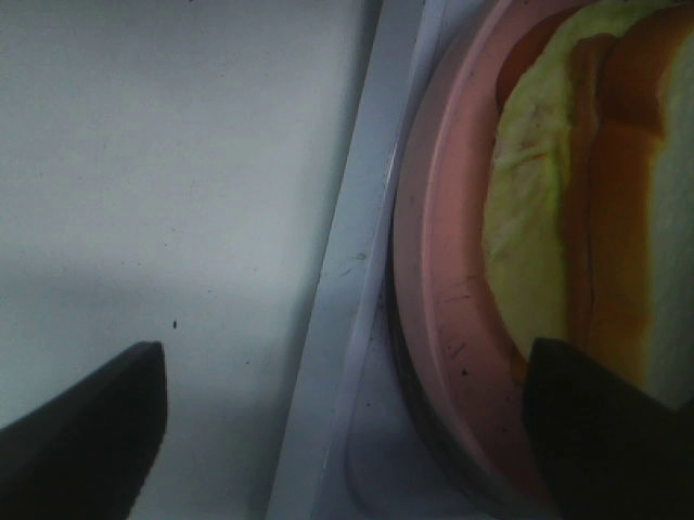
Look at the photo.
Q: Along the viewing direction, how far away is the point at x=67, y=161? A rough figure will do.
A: 175 mm
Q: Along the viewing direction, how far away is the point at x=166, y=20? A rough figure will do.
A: 185 mm
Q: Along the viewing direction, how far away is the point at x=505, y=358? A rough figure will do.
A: 202 mm
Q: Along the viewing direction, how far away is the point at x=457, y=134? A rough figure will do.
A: 179 mm
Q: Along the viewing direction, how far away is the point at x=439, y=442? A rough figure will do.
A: 203 mm
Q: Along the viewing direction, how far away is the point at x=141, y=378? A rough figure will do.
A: 103 mm
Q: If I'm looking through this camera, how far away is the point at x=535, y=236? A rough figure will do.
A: 187 mm
